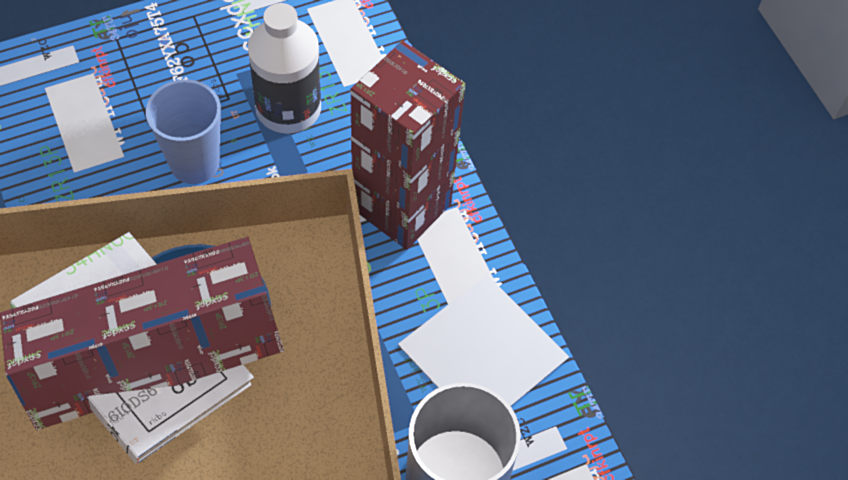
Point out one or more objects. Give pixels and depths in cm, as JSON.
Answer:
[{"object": "box", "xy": [405, 142], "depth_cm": 106.0}, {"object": "bottle", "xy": [285, 71], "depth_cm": 118.5}]

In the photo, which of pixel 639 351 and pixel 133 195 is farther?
pixel 639 351

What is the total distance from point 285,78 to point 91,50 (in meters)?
0.244

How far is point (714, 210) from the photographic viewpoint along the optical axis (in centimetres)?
233.7

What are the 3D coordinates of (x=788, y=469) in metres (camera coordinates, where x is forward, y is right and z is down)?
(2.102, 0.593, 0.373)

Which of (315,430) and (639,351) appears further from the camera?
(639,351)

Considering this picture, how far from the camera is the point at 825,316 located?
7.352 feet

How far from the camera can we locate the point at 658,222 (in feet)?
7.610

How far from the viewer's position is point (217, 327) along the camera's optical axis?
3.439 ft

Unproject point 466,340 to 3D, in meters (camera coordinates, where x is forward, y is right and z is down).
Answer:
(1.167, 0.038, 0.091)

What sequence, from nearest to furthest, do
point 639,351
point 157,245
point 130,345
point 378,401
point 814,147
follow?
point 130,345 → point 378,401 → point 157,245 → point 639,351 → point 814,147

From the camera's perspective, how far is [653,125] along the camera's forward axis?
95.35 inches

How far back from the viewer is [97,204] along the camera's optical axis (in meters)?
1.140

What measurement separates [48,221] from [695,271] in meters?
1.387

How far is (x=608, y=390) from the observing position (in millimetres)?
2157

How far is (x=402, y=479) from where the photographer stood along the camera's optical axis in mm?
1104

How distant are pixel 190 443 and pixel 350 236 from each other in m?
0.245

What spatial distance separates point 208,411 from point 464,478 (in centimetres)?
22.4
